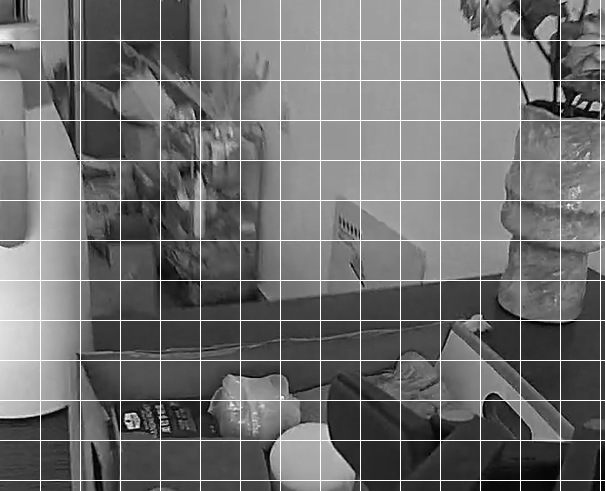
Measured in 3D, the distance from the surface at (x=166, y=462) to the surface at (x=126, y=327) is 10 inches.
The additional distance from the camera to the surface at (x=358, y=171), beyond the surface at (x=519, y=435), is 46 inches.
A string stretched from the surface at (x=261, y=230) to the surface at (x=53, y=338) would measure 72 inches.
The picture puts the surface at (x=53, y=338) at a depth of 19 inches.
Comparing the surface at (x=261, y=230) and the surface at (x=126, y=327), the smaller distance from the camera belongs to the surface at (x=126, y=327).
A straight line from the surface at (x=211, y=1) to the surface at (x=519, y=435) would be 99 inches long.
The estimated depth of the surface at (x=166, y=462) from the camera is 17 inches.
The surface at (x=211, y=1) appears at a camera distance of 105 inches.
